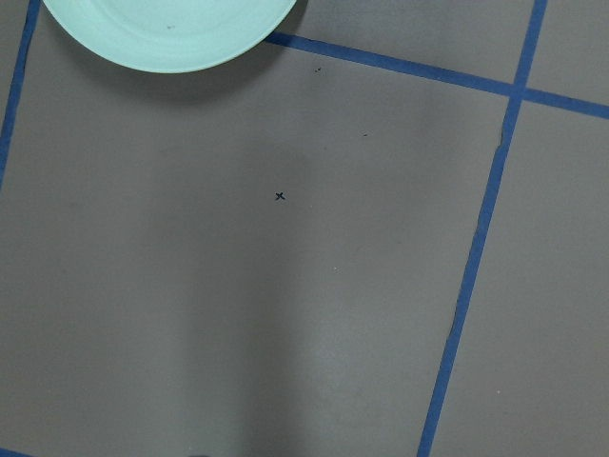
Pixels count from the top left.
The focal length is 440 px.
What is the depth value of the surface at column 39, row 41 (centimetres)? Looks like 36.6 cm.
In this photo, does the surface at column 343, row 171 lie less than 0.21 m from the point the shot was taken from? No.
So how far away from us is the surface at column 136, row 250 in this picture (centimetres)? Roughly 37.1 cm from the viewpoint.
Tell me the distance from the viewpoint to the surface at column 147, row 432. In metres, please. 0.378 m, roughly.
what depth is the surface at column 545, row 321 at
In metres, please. Estimated at 0.360 m.
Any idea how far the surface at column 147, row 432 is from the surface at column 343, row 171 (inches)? It comes to 11.0 in.
